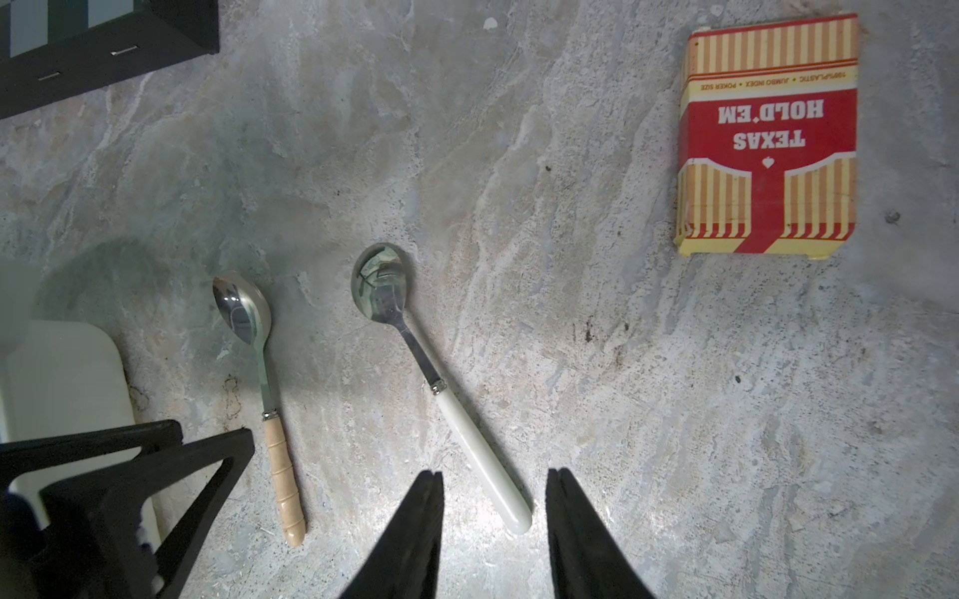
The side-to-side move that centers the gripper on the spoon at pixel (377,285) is 67 mm to the left.
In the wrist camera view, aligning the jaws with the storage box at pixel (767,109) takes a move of 122 mm to the right and 90 mm up.
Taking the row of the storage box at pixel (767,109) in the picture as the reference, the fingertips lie below it.
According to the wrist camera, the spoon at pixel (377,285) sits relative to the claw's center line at 3 mm up.
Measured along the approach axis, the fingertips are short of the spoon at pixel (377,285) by 120 mm.
